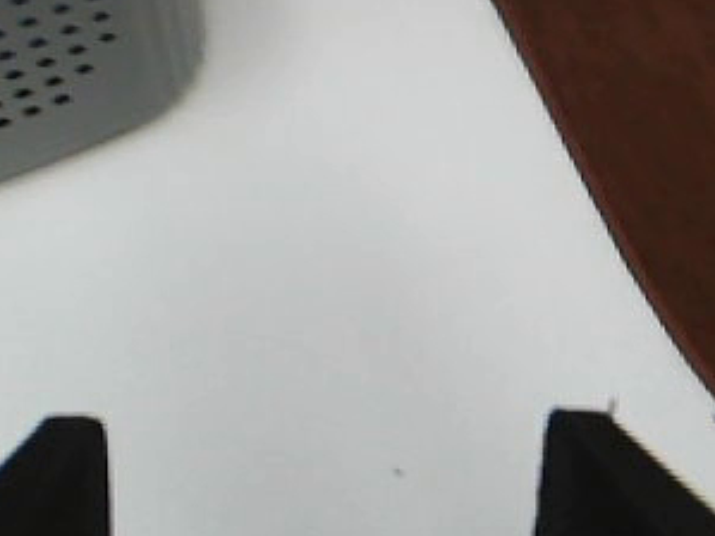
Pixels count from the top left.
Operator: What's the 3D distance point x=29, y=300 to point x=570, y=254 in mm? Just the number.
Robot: 178
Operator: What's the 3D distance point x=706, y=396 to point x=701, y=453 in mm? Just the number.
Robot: 18
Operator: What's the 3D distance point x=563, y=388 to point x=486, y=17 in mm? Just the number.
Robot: 145
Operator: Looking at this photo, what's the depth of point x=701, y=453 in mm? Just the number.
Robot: 362
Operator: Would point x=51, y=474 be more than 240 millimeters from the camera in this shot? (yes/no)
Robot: No
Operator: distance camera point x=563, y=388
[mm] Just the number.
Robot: 371
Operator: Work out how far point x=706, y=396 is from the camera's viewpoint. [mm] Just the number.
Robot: 369
